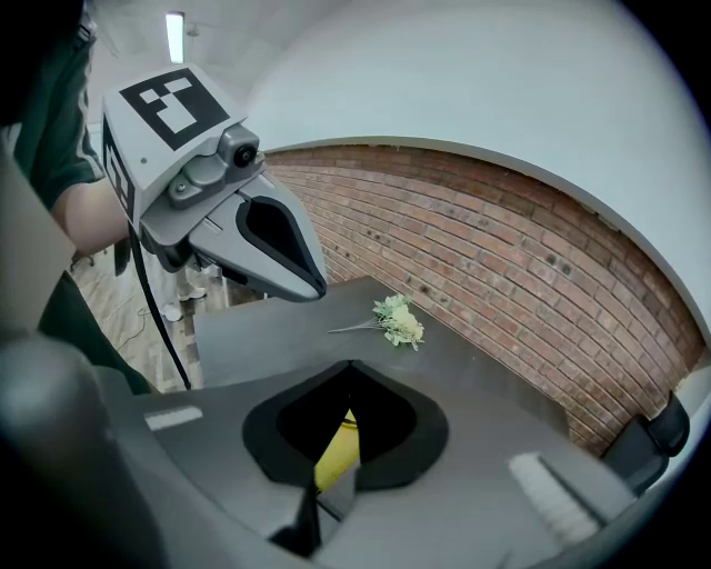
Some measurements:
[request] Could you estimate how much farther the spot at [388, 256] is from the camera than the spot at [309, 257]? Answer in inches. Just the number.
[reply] 27.0
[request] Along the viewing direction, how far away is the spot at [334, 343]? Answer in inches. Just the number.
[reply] 17.8
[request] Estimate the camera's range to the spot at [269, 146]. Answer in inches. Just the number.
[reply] 51.9
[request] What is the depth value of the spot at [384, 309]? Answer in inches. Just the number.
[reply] 22.0
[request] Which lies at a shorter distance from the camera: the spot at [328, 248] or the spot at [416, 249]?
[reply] spot at [416, 249]
